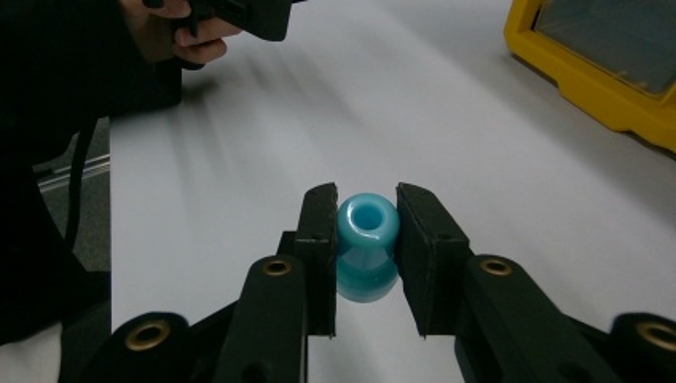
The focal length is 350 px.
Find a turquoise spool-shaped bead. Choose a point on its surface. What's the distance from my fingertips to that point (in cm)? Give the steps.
Where the fingertips would meet: at (364, 211), depth ~ 11.2 cm
Turquoise spool-shaped bead: at (367, 240), depth ~ 9.2 cm
Forward = object depth - fingertip depth = 9.2 - 11.2 = -2.0 cm
Right of the fingertips ~ -0.1 cm
Down from the fingertips ~ 0.6 cm
Total distance = sqrt(forward**2 + right**2 + down**2) = sqrt((-2.0)**2 + (-0.1)**2 + 0.6**2) = 2.1 cm
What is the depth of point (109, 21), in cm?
22.0
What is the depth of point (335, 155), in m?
0.246
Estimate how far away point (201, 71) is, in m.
0.329
